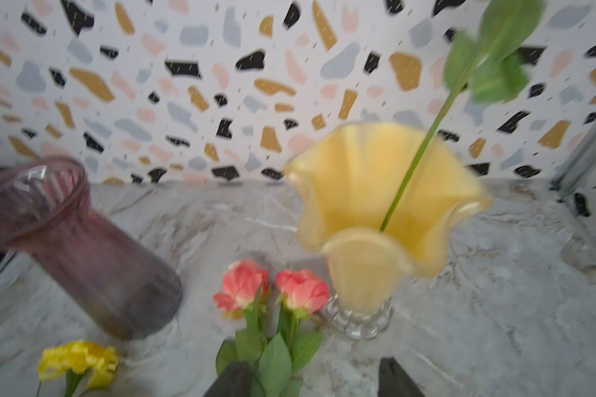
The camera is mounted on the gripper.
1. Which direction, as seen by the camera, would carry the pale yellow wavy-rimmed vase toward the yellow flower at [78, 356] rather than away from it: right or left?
left
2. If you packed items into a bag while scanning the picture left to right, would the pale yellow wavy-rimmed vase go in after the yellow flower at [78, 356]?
yes
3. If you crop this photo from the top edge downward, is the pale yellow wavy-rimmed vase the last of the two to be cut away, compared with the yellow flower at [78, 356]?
no
